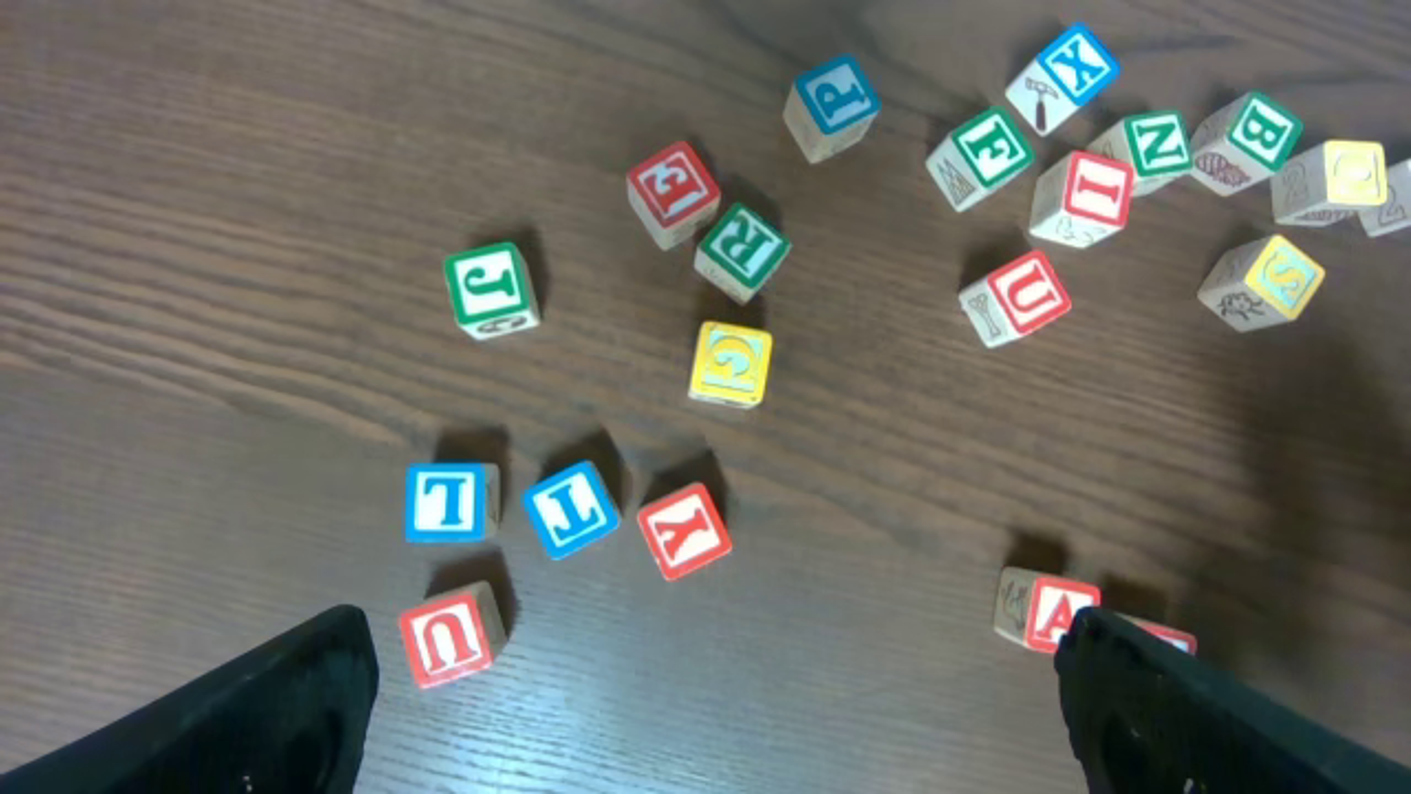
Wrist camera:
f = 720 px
If the cube seen at x=982, y=155 were shoved to the left across the picture, would it head toward the edge or the middle?
Answer:
the middle
Which appears later when sweeping across the photo from right to left, the red-lettered block seen at x=684, y=528 or the cube seen at x=982, y=155?
Answer:
the red-lettered block
If objects were handed over in order from the top of the image to the bottom, which of the red-lettered block seen at x=684, y=528 or the cube seen at x=982, y=155 would be handed over last?
Answer:
the red-lettered block
A scanner reads this picture one horizontal line at a time, beginning with the top line. Which of the cube seen at x=982, y=155 or the red-lettered block seen at x=684, y=528 does it reach first?
Answer:
the cube
